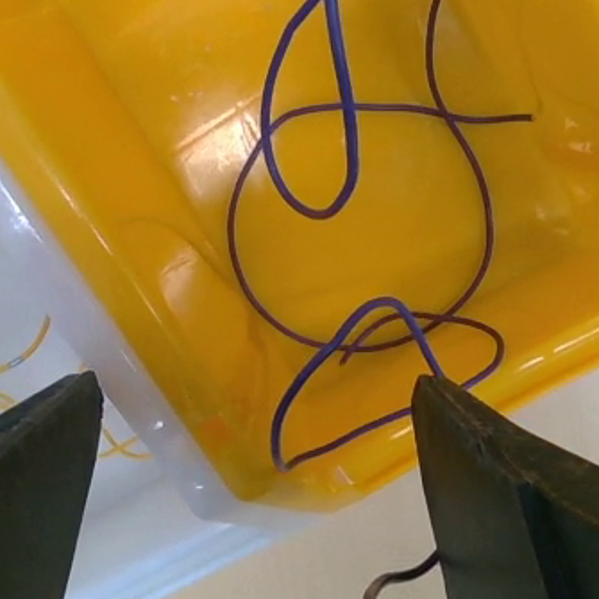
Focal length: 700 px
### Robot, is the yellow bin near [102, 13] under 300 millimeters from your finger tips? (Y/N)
Y

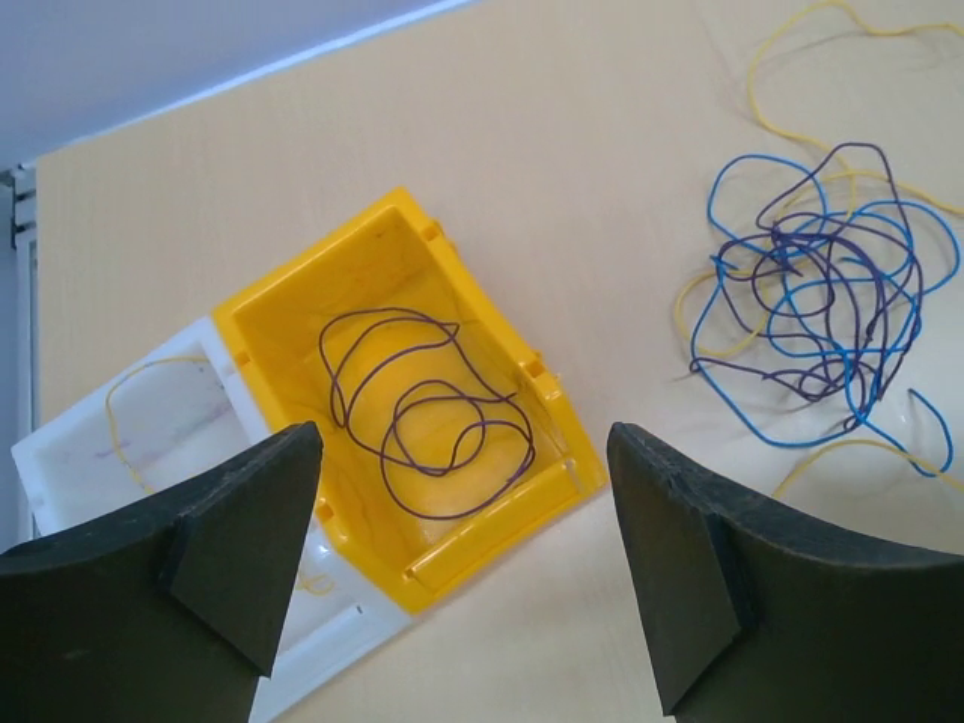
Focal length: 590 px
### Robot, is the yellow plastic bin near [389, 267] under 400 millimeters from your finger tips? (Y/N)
Y

